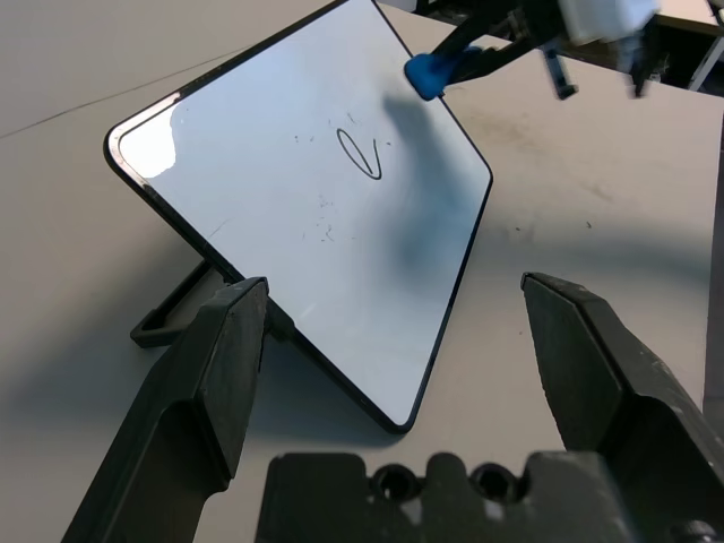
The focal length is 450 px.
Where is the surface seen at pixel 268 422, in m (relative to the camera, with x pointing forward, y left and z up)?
(0.146, 0.031, -0.049)

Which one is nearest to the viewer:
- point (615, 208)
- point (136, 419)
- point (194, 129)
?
point (136, 419)

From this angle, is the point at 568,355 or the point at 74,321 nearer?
the point at 568,355

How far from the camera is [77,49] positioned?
339 mm

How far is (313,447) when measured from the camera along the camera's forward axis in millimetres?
141

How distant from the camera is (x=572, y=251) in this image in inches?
8.62

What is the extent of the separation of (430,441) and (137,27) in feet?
1.359

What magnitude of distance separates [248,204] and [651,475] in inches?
4.29

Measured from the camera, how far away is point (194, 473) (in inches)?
2.67

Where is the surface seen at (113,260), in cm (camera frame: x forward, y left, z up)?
(19.0, 10.7, 0.6)

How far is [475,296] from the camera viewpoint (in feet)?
0.629

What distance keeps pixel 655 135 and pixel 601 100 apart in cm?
5.5

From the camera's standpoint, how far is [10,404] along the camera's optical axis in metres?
0.143

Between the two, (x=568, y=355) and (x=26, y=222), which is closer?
(x=568, y=355)

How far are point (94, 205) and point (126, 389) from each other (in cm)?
10.9

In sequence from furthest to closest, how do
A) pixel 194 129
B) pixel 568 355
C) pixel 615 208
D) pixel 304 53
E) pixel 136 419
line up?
pixel 615 208
pixel 304 53
pixel 194 129
pixel 568 355
pixel 136 419

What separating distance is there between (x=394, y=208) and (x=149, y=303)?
4.09 inches

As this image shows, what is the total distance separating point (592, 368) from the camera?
3.12 inches

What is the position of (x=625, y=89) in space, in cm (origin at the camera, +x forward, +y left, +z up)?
(36.7, -21.6, 15.2)

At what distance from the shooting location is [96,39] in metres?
0.355

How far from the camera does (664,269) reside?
0.216 meters

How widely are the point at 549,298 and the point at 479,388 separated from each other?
7.2cm

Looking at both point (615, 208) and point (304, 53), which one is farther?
point (615, 208)
